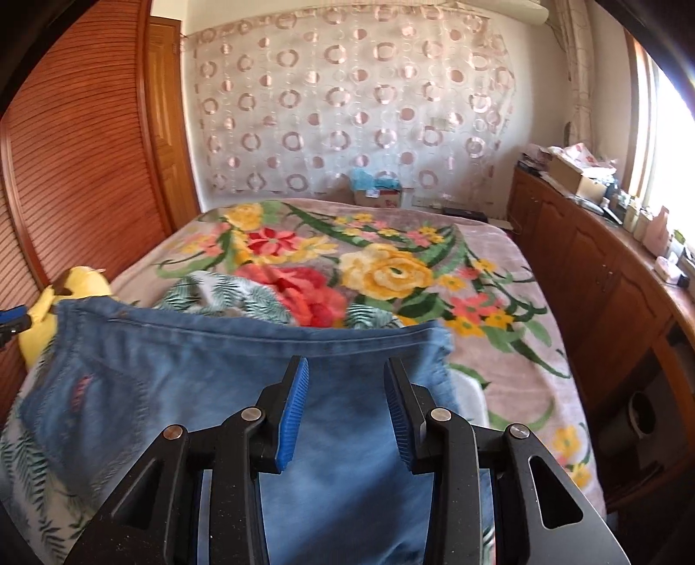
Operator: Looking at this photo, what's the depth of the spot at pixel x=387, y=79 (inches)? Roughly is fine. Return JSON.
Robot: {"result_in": 48}
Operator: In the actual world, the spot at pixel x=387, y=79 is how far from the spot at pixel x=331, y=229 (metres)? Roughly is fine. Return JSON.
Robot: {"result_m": 1.11}
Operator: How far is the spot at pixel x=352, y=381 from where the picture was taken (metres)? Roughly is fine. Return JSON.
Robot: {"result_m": 0.21}
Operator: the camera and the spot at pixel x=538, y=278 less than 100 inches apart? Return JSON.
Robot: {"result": true}
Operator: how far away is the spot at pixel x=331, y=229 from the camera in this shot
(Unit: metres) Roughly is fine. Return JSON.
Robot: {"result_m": 1.03}
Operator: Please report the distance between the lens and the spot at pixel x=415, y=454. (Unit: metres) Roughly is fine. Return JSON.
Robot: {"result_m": 0.07}
